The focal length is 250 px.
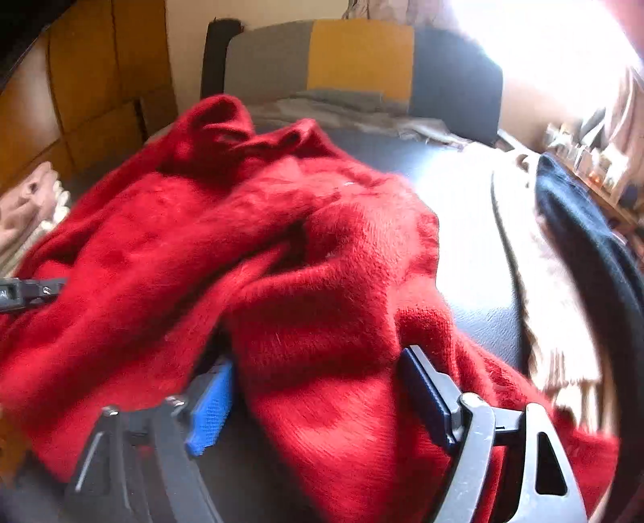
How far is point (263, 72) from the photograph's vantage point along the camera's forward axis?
714mm

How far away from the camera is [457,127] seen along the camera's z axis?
0.698 m

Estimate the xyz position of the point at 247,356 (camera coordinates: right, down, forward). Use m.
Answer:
(-0.030, 0.031, 0.095)

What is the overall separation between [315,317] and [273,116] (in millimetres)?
789

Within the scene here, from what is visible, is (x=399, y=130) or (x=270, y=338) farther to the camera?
(x=399, y=130)

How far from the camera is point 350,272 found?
0.094 metres

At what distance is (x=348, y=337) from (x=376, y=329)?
0.011 m

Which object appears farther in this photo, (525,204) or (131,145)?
(131,145)

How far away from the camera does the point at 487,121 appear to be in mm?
646

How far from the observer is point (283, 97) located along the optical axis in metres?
0.755

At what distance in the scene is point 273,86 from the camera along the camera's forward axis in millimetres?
748

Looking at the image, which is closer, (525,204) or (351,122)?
(525,204)

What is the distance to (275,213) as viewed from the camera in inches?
4.60

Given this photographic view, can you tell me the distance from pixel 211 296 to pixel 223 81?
3.847 feet

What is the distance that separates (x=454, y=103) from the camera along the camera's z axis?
0.647 m

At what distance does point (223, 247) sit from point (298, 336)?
2.10 inches

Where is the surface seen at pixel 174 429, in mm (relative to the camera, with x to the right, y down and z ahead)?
(-41, 42, 51)
